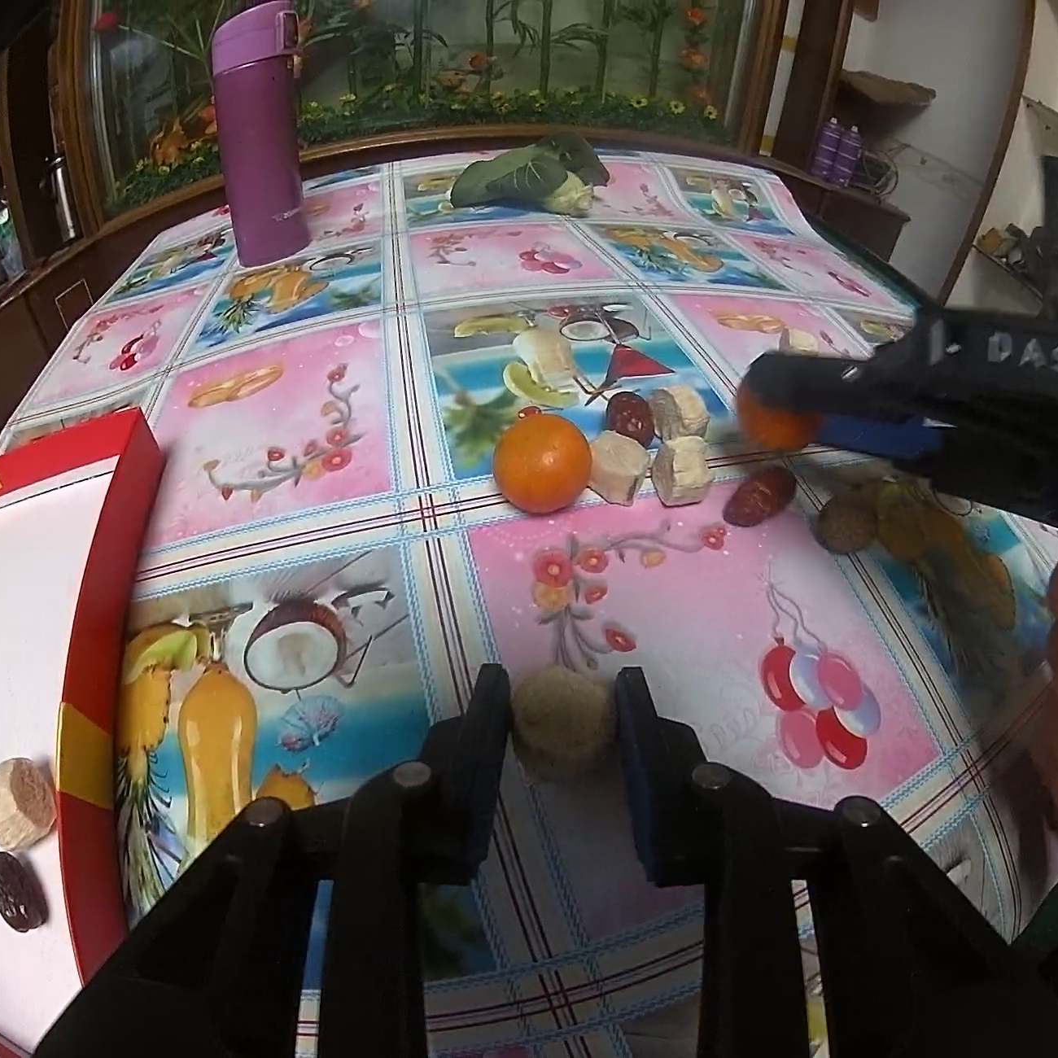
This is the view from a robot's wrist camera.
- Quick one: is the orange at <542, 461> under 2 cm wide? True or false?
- false
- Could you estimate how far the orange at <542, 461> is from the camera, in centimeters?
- ~14.4 cm
